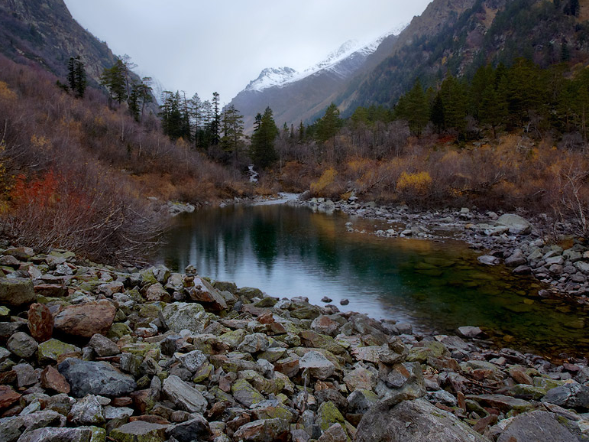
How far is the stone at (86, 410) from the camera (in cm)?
334.8
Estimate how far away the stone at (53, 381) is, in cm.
373.2
